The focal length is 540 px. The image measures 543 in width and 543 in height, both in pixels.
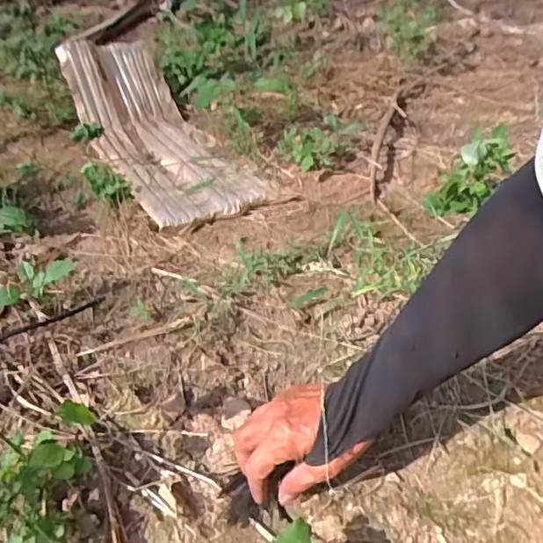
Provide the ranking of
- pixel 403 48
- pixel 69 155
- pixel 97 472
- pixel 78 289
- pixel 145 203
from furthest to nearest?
pixel 403 48 → pixel 69 155 → pixel 145 203 → pixel 78 289 → pixel 97 472

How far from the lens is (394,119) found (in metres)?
1.216

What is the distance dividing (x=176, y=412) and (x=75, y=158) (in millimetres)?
813

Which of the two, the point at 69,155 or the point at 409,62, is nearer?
the point at 69,155

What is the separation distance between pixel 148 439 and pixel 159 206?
0.493 meters

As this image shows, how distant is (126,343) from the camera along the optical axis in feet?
2.159

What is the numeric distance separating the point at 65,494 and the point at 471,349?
0.404 metres

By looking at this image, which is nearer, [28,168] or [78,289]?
[78,289]

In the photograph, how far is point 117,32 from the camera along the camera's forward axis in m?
1.894

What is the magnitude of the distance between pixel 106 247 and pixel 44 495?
47.1cm

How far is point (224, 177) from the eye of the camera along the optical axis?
1.032 m

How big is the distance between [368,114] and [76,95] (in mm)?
686

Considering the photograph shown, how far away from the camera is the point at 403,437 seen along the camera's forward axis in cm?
57.3

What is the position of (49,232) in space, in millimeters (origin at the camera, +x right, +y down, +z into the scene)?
(-397, -70, 962)

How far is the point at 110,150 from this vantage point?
1.227 meters

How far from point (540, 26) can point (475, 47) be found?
31.0 cm

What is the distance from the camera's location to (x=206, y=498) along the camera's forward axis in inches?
20.72

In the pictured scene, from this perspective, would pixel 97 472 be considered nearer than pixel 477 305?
No

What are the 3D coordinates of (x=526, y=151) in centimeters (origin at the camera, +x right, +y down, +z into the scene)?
(50.4, -23.7, 106.1)

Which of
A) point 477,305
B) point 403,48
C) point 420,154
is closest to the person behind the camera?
point 477,305

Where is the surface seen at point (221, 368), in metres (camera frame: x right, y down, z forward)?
(-0.057, 0.112, 0.621)

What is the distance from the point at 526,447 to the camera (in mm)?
550

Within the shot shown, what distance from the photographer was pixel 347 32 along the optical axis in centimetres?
181.8
